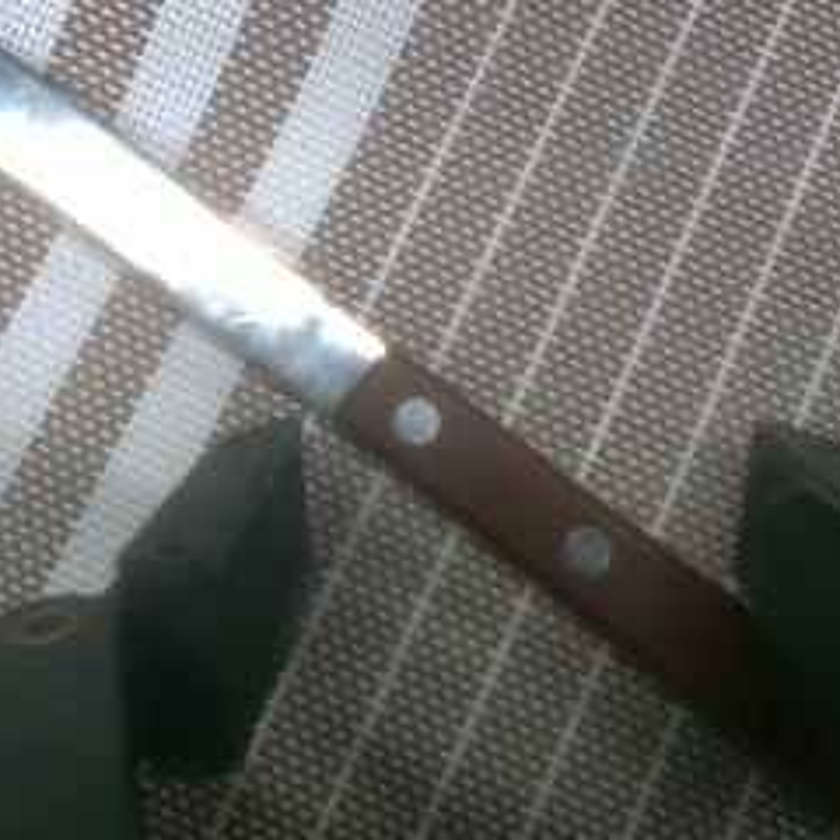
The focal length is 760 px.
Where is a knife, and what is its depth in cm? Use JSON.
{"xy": [673, 621], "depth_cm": 9.1}
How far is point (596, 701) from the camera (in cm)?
11.1
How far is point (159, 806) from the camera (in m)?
0.091
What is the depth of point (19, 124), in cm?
11.6
